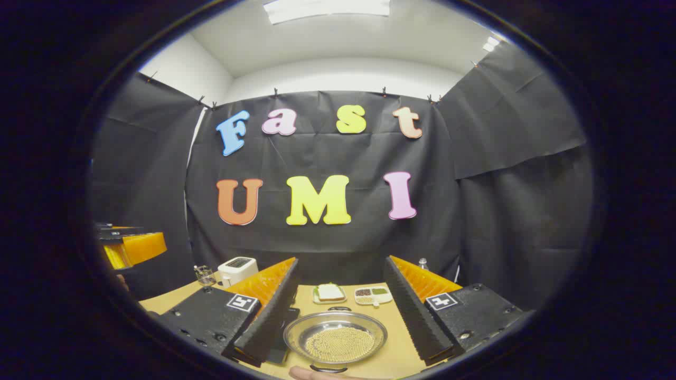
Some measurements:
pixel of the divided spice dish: <373, 294>
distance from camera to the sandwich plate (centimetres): 61.3
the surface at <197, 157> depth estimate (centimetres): 75.6
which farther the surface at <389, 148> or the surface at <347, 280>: surface at <389, 148>
